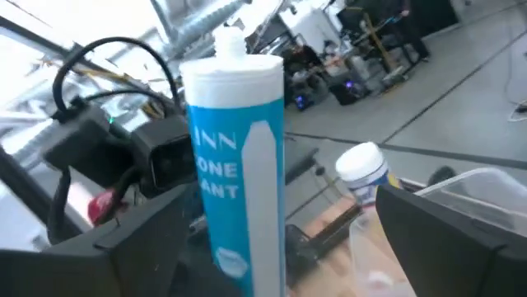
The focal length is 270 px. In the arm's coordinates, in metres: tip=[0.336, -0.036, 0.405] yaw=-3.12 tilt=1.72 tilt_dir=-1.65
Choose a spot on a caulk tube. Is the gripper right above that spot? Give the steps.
Caulk tube: pixel (233, 82)
Spot straight below the gripper: (286, 195)
Offset right in the picture: about 0.008 m (as if seen from straight overhead; perspective puts the point's pixel left of the landing spot)
Offset up in the picture: about 0.002 m
Picture right, in the arm's axes = (cos(yaw), sin(yaw)) = (cos(-3.12), sin(-3.12)) = (-1.000, -0.022)
Picture up, in the arm's axes = (-sin(yaw), cos(yaw)) = (0.022, -1.000)
Move = offset right * picture right + offset up * picture up = 0.008 * (-1.000, -0.022) + 0.002 * (0.022, -1.000) = (-0.008, -0.002) m
Goal = tip + move = (0.336, -0.036) + (-0.008, -0.002) = (0.328, -0.038) m
Distance to move = sqrt((-0.008)^2 + (-0.002)^2) = 0.008 m
Lined up (within 0.02 m)? 0.008 < 0.02, so yes
